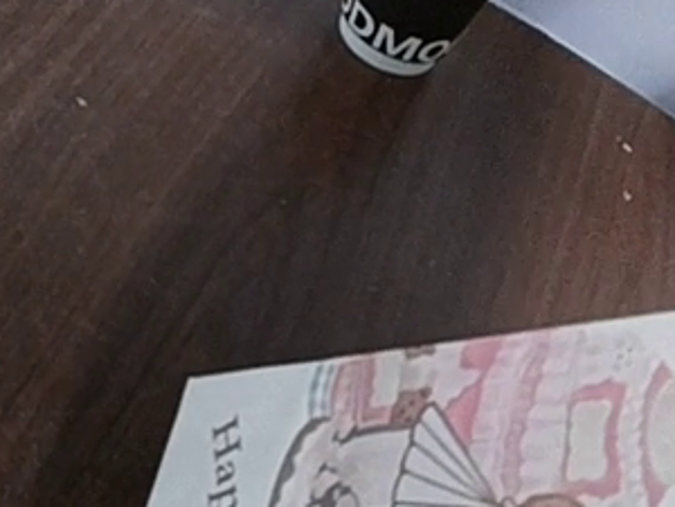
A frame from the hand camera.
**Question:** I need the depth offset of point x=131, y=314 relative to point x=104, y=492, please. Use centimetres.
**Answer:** The distance from the camera to point x=131, y=314 minus the distance to point x=104, y=492 comes out to 4.1 cm.

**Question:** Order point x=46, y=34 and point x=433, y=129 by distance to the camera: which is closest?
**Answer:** Looking at point x=46, y=34 and point x=433, y=129, the camera sits closer to point x=46, y=34.

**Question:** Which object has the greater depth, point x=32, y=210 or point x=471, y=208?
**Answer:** Comparing how far point x=32, y=210 and point x=471, y=208 are from the camera, the farther is point x=471, y=208.

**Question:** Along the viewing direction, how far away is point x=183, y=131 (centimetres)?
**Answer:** Measured from the camera, point x=183, y=131 is 34.9 cm away.

